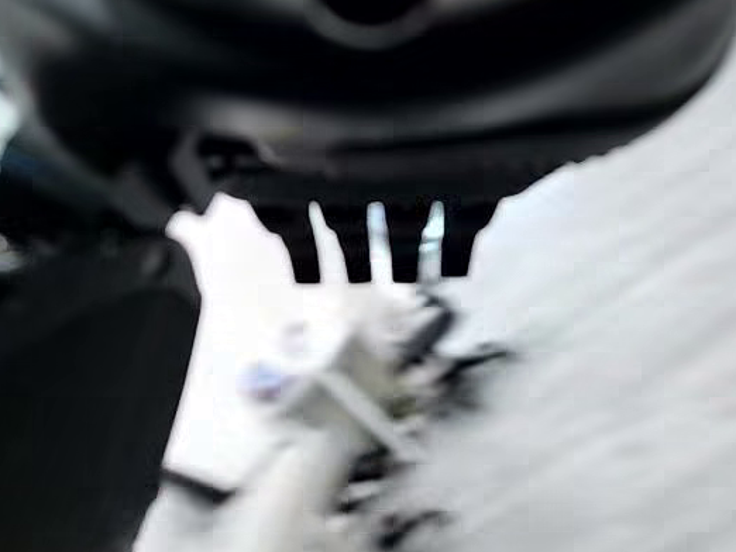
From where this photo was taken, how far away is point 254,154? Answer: 0.071 metres
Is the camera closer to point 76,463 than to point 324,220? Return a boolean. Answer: True
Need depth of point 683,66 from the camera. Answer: 0.050 metres
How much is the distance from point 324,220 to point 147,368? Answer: 0.069 metres
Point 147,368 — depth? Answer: 0.064 metres
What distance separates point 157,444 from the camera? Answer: 0.070 metres
